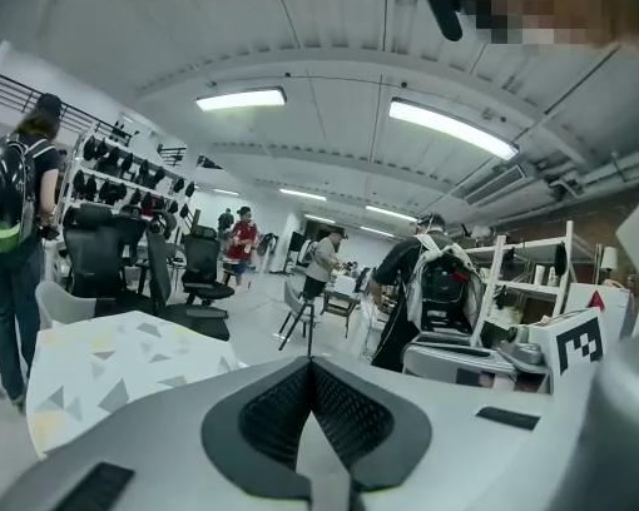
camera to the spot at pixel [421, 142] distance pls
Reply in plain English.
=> The distance from the camera to the spot at pixel [421, 142] comes out to 2.11 meters.
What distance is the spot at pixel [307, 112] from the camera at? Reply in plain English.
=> From the lens, the spot at pixel [307, 112] is about 2.16 meters away.
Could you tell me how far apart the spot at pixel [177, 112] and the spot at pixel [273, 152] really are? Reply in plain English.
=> The 3D distance between the spot at pixel [177, 112] and the spot at pixel [273, 152] comes to 1.88 meters.
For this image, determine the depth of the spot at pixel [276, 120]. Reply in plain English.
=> The spot at pixel [276, 120] appears at a camera distance of 2.46 meters.
